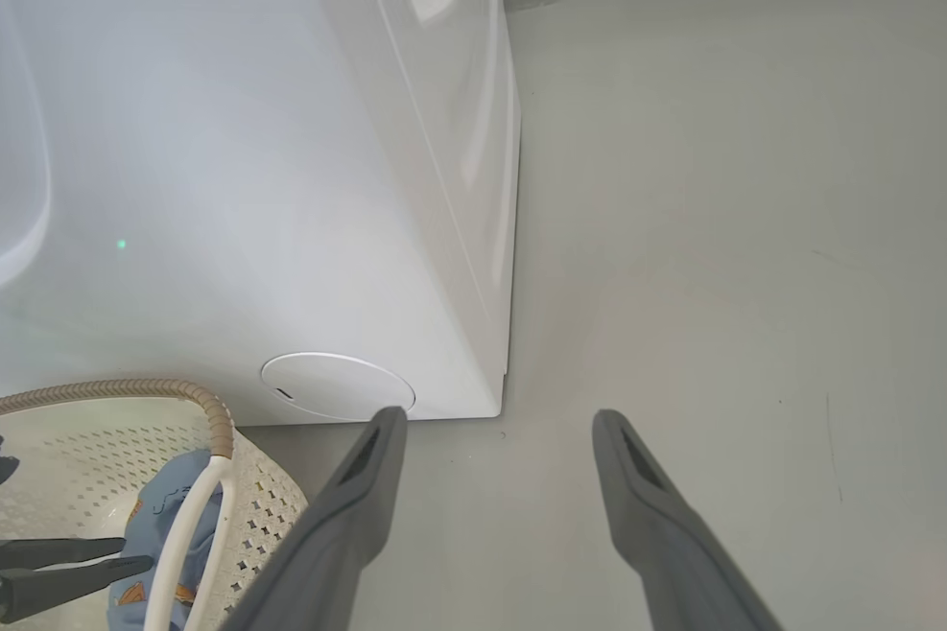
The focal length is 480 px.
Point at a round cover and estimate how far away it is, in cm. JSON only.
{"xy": [339, 385], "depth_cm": 31.4}
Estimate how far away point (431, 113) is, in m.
0.200
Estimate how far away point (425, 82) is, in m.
0.194
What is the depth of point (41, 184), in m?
0.178
